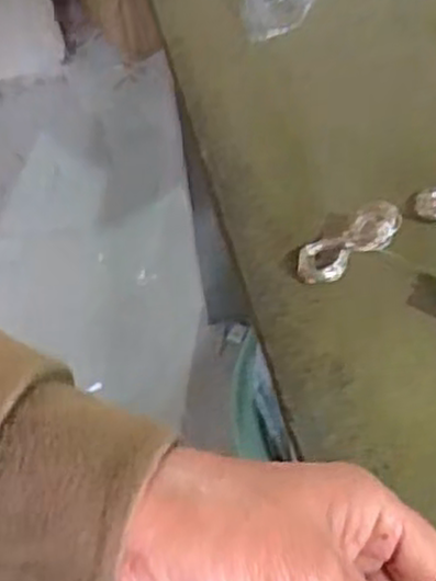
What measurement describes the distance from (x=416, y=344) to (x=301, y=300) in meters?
0.055

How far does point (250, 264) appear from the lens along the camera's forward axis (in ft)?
1.251

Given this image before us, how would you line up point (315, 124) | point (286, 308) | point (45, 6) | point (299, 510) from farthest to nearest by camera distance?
point (45, 6) → point (315, 124) → point (286, 308) → point (299, 510)

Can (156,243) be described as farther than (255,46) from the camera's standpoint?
Yes

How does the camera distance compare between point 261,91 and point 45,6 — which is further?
point 45,6

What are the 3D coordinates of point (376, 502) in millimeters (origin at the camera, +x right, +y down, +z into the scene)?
(52, 70, 265)

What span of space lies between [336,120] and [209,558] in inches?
9.94

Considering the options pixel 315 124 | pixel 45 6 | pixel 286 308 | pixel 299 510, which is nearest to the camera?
pixel 299 510

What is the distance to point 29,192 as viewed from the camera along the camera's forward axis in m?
1.229

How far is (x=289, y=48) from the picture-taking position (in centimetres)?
43.5

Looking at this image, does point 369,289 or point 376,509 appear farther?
point 369,289

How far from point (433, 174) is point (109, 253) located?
838 millimetres

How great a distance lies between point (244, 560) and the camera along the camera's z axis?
23.4 cm

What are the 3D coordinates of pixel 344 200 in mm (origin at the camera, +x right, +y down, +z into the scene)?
(61, -43, 393)

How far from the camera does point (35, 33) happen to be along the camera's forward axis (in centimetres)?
120.9

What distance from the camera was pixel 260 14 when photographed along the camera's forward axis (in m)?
0.439

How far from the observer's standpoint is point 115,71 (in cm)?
129.3

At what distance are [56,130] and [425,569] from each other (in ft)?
3.462

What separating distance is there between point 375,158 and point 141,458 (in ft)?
0.720

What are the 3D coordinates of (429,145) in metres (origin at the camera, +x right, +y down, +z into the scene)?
(0.105, -0.072, 0.404)

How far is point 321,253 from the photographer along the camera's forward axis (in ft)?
1.221

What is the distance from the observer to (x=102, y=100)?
48.20 inches

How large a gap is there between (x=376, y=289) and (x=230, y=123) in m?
0.116
